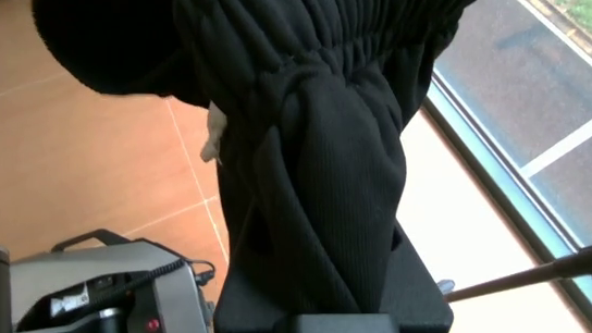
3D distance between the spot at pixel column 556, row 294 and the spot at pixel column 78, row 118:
183.7 centimetres.
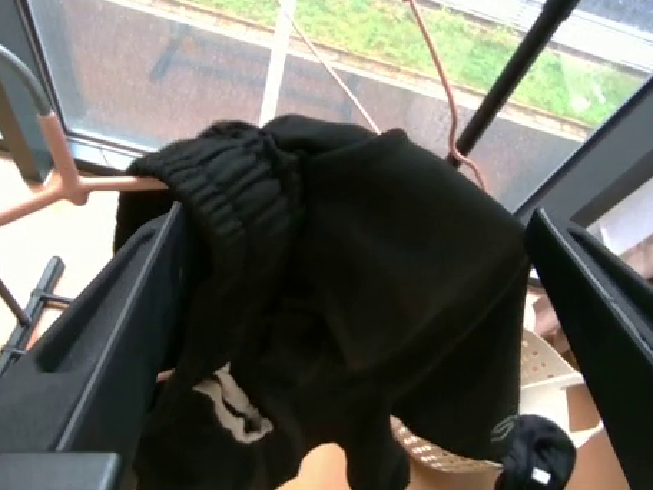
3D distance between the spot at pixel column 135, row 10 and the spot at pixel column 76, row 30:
17.2 centimetres.
